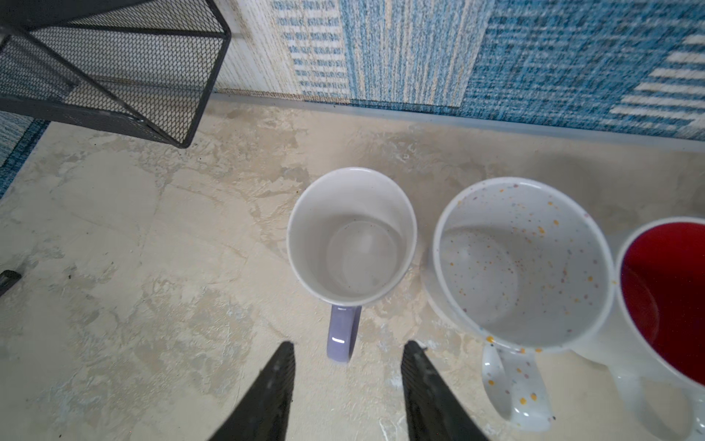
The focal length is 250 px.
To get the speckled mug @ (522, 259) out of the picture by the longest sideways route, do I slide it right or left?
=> left
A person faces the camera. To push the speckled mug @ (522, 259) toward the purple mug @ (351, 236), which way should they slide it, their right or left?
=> right
